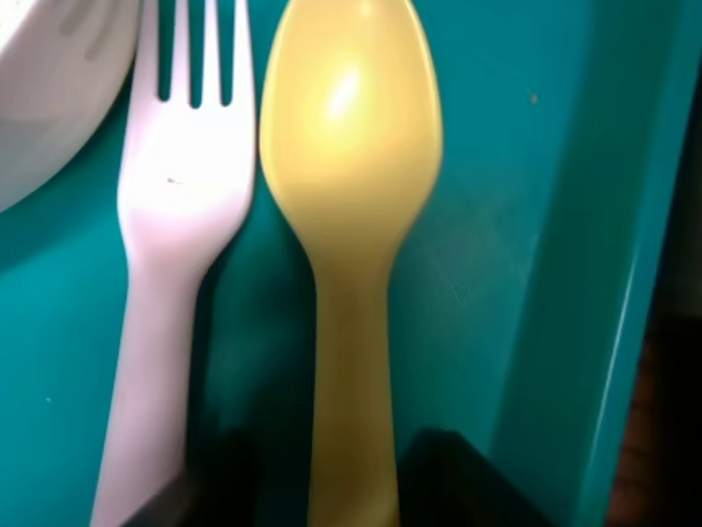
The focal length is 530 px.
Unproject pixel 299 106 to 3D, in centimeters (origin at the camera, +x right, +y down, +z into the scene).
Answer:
(-0.9, -2.8, 9.6)

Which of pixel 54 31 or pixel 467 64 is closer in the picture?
pixel 54 31

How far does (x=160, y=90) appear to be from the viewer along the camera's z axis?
4.05 inches

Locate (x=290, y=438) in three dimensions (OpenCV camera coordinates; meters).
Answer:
(-0.011, 0.033, 0.099)

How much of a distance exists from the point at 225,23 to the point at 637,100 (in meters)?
0.079

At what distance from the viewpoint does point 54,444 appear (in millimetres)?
98

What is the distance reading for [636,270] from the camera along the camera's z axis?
88mm

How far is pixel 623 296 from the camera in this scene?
0.288 ft

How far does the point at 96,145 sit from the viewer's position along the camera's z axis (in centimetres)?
10.4

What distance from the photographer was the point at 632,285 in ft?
0.287

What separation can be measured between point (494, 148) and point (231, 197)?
0.053 metres

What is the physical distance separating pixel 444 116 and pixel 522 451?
0.215ft

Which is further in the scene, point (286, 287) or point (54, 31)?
point (286, 287)

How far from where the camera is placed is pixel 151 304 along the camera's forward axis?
0.306 feet

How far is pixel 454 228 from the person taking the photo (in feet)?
0.342

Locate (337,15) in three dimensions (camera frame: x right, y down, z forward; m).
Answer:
(-0.003, -0.046, 0.097)

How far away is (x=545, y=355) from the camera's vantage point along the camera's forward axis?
3.81 inches

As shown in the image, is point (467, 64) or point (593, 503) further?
point (467, 64)

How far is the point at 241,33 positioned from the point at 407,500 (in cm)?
9.4
